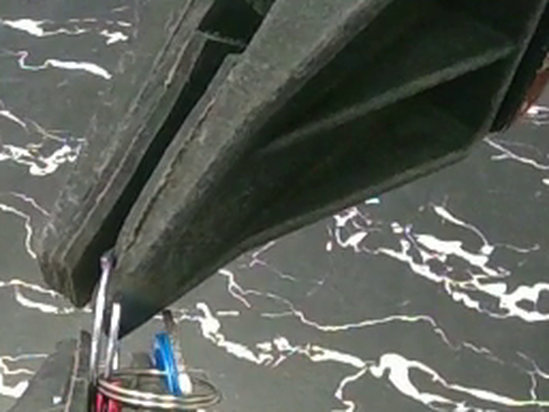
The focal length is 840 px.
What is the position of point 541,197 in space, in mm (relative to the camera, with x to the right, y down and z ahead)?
(152, -4, 526)

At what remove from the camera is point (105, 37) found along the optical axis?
61.3 cm

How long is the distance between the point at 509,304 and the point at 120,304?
379mm

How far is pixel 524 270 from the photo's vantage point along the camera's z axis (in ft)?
1.607

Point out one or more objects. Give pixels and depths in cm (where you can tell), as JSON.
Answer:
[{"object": "blue key", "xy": [169, 366]}, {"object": "silvery key", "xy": [105, 306], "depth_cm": 12.7}]

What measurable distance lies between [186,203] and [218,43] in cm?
2.5

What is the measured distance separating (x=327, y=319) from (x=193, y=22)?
1.153 ft

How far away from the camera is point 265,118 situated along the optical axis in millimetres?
120

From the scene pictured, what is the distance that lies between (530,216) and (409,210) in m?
0.067

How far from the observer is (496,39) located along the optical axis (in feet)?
0.477

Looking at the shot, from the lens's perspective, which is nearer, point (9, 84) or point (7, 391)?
point (7, 391)

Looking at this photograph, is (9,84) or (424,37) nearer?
(424,37)

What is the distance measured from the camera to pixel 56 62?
1.947 ft

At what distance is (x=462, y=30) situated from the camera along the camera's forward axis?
0.146 metres

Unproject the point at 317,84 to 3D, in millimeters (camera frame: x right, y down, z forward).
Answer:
(6, -18, 131)

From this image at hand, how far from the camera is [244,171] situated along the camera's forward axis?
12.8cm

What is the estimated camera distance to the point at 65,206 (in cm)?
13.1

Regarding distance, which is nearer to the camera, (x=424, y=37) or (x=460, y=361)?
(x=424, y=37)
